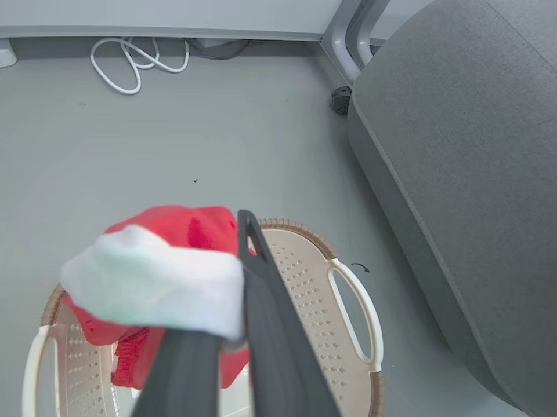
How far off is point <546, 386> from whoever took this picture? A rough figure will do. 34 centimeters
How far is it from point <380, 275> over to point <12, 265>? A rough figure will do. 58 centimeters
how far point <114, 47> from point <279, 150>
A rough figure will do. 41 centimeters
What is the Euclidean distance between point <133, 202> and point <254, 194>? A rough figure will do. 21 centimeters
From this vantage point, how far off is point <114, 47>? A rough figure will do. 54 centimeters
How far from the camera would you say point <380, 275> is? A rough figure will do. 54 centimeters
